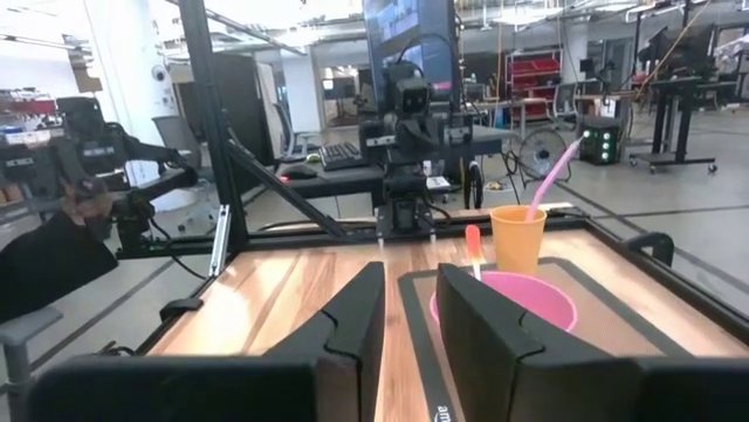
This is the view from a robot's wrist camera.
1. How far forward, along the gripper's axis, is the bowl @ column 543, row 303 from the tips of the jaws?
0.278m
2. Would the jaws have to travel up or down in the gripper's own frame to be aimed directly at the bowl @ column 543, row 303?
down
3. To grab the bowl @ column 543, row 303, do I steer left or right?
right
